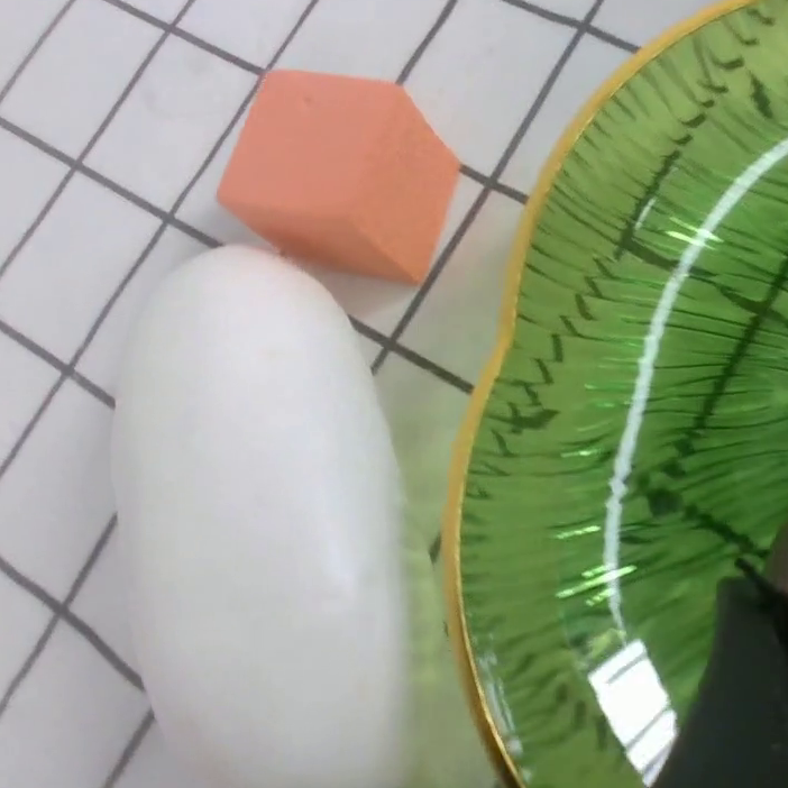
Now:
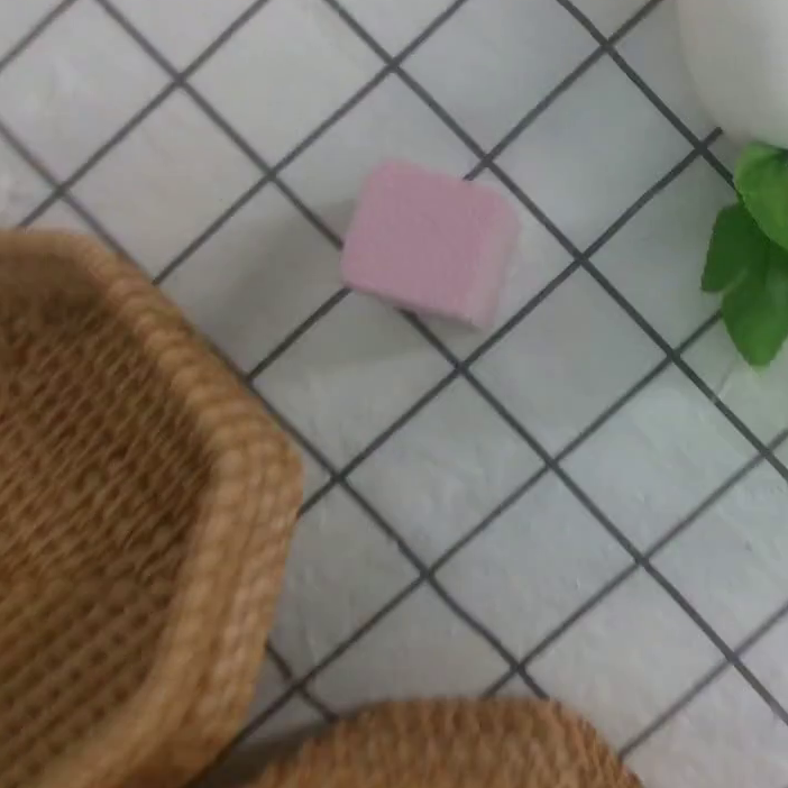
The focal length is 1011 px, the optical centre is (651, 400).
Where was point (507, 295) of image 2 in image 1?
out of view
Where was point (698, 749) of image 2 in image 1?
out of view
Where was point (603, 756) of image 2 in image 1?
out of view
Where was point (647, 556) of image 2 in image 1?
out of view
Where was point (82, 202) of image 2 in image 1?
out of view
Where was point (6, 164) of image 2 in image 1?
out of view
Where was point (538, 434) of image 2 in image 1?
out of view
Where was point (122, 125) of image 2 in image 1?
out of view
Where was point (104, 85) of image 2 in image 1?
out of view
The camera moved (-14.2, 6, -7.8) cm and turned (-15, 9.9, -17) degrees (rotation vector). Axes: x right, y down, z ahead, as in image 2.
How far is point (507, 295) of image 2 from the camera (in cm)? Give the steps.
In image 1: out of view, so can't triangulate
Estimated depth ≈ 30.1 cm
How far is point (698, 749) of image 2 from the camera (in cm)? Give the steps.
In image 1: out of view, so can't triangulate
Estimated depth ≈ 29.0 cm
